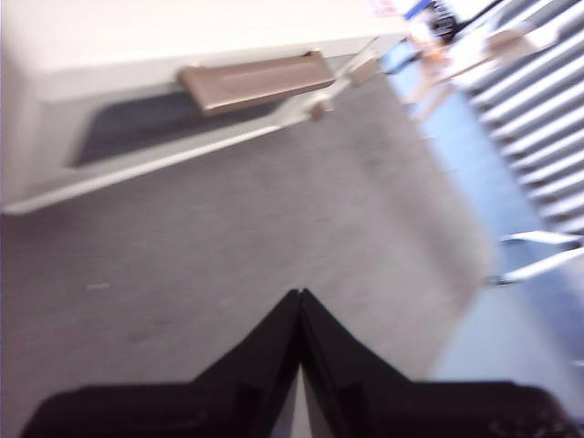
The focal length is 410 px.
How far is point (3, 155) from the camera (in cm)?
24.4
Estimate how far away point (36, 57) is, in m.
0.18
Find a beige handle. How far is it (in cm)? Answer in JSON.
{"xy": [222, 90], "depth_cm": 24.7}
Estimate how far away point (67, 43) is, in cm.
18.3
